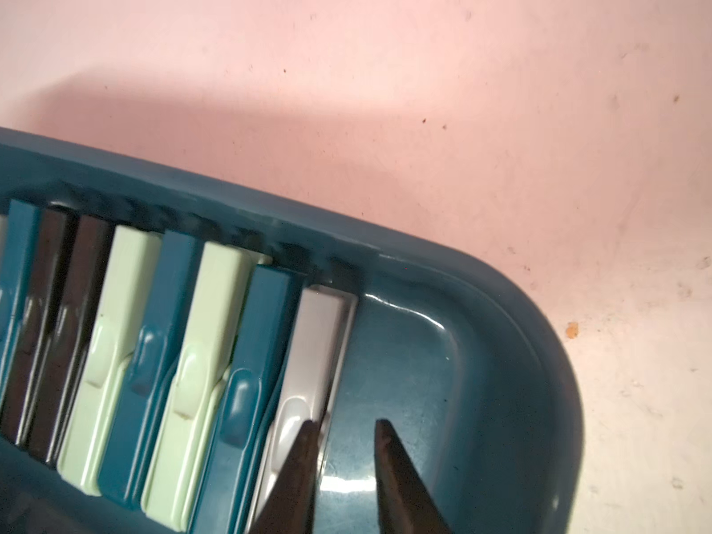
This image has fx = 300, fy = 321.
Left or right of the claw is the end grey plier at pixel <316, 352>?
left
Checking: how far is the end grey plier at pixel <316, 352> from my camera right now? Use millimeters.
~144 mm
